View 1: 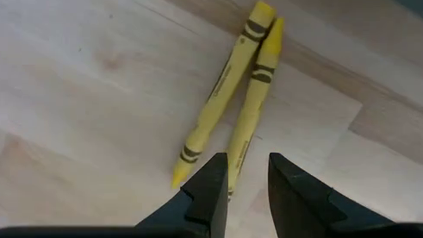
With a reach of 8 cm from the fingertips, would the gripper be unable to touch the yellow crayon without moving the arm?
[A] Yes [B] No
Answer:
B
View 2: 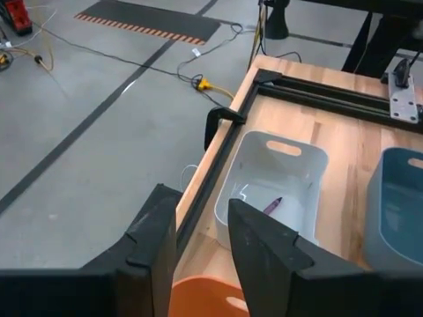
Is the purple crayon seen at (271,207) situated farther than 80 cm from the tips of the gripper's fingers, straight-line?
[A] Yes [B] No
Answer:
B
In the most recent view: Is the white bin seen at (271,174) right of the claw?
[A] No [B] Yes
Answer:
B
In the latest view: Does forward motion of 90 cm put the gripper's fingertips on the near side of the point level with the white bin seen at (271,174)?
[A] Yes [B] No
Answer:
B
